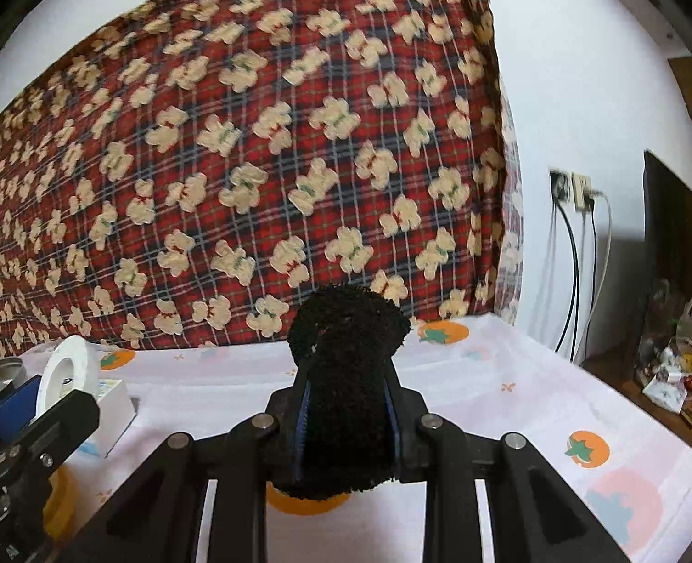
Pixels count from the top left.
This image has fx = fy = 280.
Any idea how far the surface at [247, 308] is from the black fuzzy cloth @ [347, 382] (inches)? Number only. -> 15
What distance separates the surface at [546, 151] from the surface at [108, 298] (inches)? Number only. -> 37
camera to the surface at [546, 151] distance pls
[inches] Number only. -> 18
When you look at this photo, can you tell me which of the two, the surface at [108, 298] or the black fuzzy cloth @ [347, 382], is positioned farther away from the camera that took it? -> surface at [108, 298]
So how far away from us is the surface at [560, 426] in this picture (inches)? Number only. -> 7
Tell me the distance between the camera and the surface at [164, 245]. [inches] Number only. -> 15
